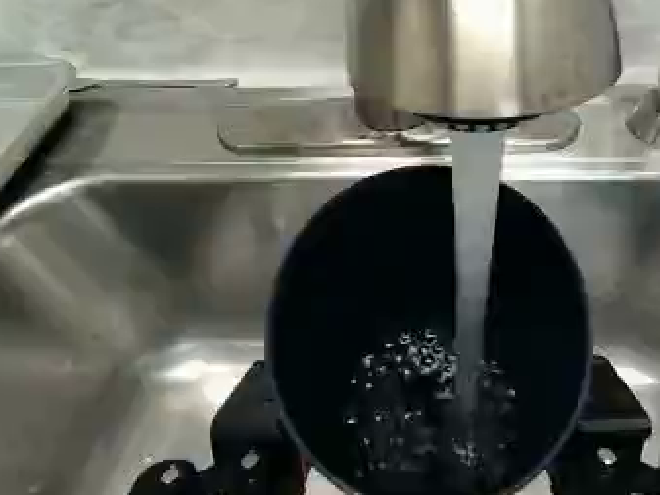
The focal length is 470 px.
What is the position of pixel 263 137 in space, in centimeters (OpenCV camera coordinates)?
(-4.5, -7.8, 34.9)

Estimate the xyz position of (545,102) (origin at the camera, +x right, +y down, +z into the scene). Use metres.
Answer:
(0.036, -0.024, 0.073)

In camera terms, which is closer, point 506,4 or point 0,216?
point 506,4

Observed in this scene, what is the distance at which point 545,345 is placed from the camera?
133 millimetres

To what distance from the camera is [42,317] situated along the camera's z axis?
378mm

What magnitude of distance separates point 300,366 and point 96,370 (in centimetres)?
35.5

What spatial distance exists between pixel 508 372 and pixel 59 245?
33.3 centimetres

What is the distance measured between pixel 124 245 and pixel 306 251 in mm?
302

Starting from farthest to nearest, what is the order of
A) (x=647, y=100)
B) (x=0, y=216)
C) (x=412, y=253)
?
(x=0, y=216)
(x=647, y=100)
(x=412, y=253)

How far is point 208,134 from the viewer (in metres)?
0.370

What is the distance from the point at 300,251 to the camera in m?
0.126

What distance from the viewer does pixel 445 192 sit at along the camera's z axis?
13.2 cm

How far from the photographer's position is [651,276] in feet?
1.015

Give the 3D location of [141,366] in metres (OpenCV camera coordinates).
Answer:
(-0.163, 0.107, 0.455)

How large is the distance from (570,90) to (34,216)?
367 millimetres

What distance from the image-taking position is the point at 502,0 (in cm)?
7.2

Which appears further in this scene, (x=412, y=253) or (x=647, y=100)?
(x=647, y=100)

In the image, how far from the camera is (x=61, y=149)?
0.384 meters

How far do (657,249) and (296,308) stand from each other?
29.2cm

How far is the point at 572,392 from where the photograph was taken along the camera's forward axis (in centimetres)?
11.1

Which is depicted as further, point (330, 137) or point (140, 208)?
point (140, 208)

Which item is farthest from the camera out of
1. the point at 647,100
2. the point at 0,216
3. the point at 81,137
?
the point at 81,137

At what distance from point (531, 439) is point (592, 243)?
0.233 m
